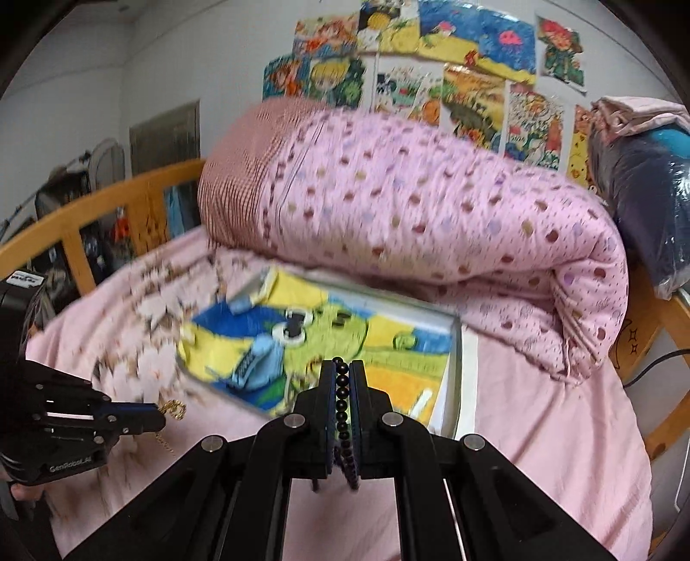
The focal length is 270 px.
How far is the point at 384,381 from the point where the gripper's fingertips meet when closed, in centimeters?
21.7

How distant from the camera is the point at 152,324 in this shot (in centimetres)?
37.6

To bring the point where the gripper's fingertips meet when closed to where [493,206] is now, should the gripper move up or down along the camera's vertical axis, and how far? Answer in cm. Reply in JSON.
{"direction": "up", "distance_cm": 16.3}

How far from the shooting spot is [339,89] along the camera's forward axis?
857 mm

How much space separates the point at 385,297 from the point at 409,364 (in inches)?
4.79

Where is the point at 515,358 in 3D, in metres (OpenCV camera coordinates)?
(0.279, 0.093, 0.348)

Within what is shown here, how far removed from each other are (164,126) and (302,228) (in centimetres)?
167.6

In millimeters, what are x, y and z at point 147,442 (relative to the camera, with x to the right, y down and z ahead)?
(-227, 166, 216)

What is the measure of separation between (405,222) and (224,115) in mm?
1325

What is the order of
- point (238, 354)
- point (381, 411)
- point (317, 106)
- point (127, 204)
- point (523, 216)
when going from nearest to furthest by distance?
point (381, 411) → point (523, 216) → point (238, 354) → point (127, 204) → point (317, 106)

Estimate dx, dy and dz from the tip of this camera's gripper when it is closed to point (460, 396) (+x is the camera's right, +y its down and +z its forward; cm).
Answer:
(13.6, 7.3, 13.8)

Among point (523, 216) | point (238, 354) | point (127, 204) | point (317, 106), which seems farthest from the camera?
point (317, 106)

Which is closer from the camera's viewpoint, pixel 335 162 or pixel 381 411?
pixel 381 411

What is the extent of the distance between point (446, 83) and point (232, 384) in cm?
116.5

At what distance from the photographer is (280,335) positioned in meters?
0.39

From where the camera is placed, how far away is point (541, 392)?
0.944 feet

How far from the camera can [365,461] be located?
6.4 centimetres

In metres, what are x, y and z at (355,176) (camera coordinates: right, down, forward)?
(0.025, -0.209, 0.415)

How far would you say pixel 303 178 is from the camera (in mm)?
452

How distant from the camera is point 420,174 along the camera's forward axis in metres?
0.38

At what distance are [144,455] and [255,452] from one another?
0.920 feet

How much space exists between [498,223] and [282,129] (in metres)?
0.48

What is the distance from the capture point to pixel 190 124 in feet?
3.71

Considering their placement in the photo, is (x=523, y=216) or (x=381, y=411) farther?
(x=523, y=216)

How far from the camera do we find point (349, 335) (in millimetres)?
393

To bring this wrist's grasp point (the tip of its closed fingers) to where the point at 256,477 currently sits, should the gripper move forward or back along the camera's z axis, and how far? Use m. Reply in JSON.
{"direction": "back", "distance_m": 0.079}

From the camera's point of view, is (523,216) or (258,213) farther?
(258,213)
